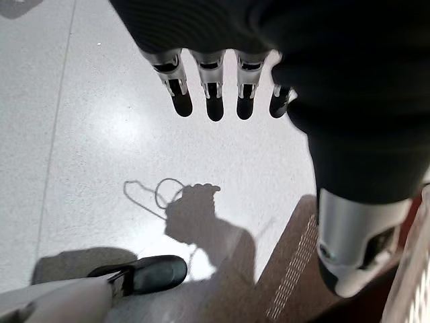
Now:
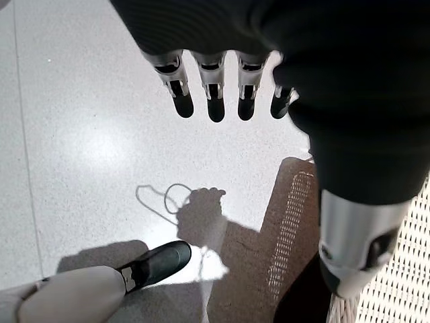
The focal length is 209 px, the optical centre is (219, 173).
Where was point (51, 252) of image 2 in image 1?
[51, 233]
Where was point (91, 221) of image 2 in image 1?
[98, 212]
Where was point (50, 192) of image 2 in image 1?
[66, 172]
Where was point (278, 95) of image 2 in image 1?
on the gripper
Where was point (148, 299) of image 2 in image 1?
[132, 309]
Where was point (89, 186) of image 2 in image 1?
[105, 176]
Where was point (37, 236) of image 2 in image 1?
[42, 214]
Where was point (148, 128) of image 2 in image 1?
[177, 131]
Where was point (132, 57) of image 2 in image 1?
hidden
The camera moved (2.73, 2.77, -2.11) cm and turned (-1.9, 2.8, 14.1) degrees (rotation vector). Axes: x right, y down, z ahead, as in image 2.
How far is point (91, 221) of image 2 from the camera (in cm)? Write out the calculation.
In image 1: (98, 212)
Lens distortion: small
With the camera's turn undone = (98, 212) rotated by (1.9, -2.8, -14.1) degrees = (98, 236)
Parallax in y = 236 - 221 = 15 px
Pixels from centre = 236 - 173 = 63 px
Depth = (focal length * move down - pixels from centre * move ahead) / parallax = (209 * 2.77 - 63 * (-2.11)) / 15 = (578.93 - (-132.93)) / 15 = 711.86 / 15 = 47.5 cm
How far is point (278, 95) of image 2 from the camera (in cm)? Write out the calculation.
In image 1: it moves with the camera, so can't triangulate
Depth by eye ~ 15.8 cm
